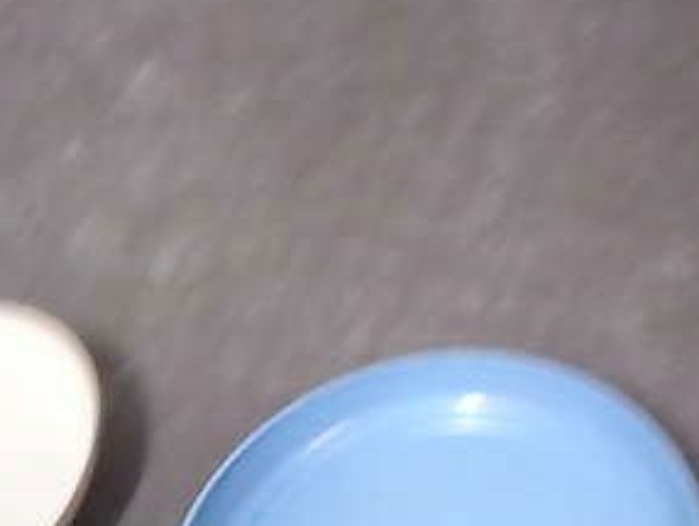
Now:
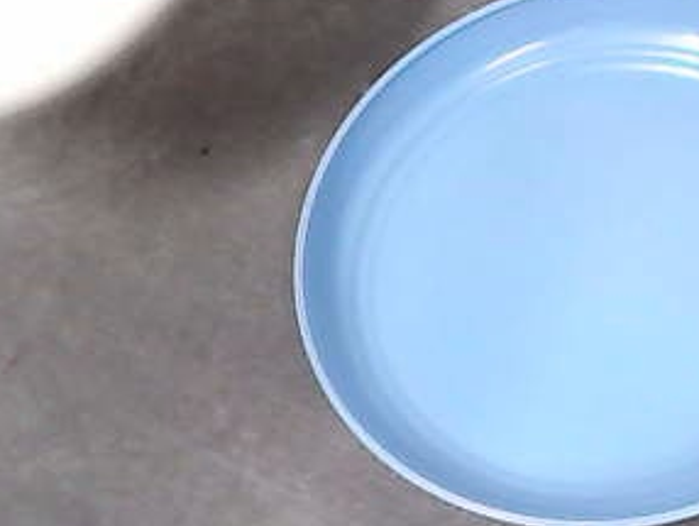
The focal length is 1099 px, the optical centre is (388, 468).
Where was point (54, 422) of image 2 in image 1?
out of view
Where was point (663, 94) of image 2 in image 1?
[470, 444]
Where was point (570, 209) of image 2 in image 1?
out of view
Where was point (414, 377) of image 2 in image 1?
out of view
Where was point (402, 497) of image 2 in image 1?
out of view
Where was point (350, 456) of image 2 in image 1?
out of view
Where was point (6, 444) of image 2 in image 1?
out of view
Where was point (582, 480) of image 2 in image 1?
out of view
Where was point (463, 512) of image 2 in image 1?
out of view
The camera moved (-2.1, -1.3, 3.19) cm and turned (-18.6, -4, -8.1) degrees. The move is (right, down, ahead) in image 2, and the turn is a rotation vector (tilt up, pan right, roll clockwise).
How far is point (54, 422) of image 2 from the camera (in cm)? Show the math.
Same point in image 1: out of view, so can't triangulate
Depth ≈ 40.5 cm
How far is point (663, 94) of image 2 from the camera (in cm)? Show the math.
Same point in image 1: (470, 444)
Lens distortion: small
Without the rotation = (470, 444) rotated by (18.6, 4, 8.1) degrees = (585, 89)
Disparity in x = 585 − 663 = -78 px
Pixels from centre = 585 − 388 = 197 px
Depth = (focal length × move right − pixels from centre × move ahead) / disparity = (1099 × (-2.1) − 197 × 3.19) / (-78) = (-2307.9 − 628.43) / (-78) = -2936.33 / (-78) = 37.6 cm
